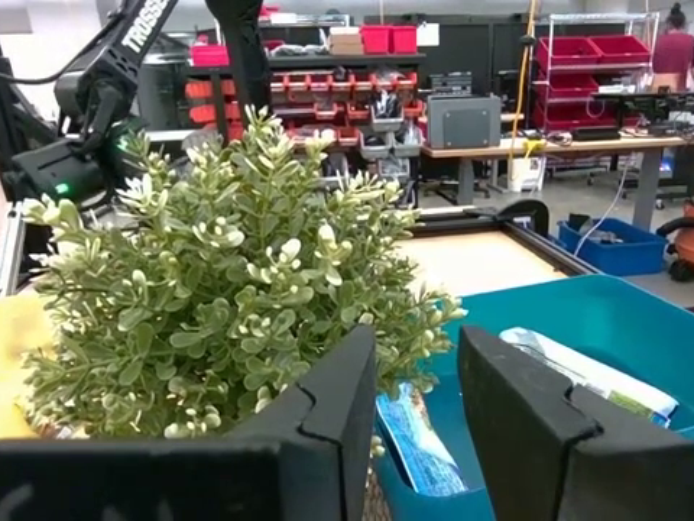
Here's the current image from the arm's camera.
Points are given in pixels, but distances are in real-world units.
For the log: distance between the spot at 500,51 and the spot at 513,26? 0.20 m
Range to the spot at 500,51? 3.57 m
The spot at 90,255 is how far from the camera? 0.16 m
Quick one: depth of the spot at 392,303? 0.20 m
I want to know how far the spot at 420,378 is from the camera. 0.20 m
